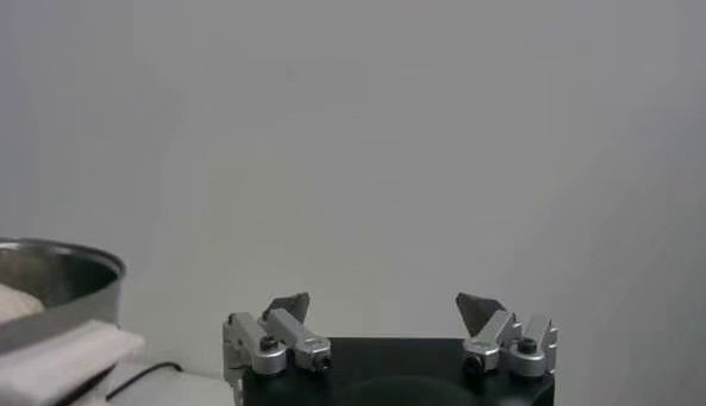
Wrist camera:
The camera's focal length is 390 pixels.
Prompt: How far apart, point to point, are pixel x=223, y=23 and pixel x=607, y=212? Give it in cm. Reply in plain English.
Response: It's about 57.5 cm.

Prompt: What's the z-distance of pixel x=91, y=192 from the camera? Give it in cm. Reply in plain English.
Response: It's roughly 62.5 cm from the lens.

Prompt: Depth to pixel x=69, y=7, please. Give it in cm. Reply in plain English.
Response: Close to 63.1 cm.

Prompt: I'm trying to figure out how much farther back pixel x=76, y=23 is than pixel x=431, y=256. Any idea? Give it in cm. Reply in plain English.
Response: It's 12.7 cm deeper.

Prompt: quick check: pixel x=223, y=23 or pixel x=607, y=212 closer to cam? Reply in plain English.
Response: Pixel x=607, y=212.

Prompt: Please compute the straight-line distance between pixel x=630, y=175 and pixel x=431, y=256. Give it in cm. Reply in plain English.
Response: Close to 25.2 cm.

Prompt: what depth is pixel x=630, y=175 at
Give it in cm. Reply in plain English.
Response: About 44.2 cm.

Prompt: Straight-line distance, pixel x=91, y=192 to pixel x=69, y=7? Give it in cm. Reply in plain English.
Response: approx 29.3 cm

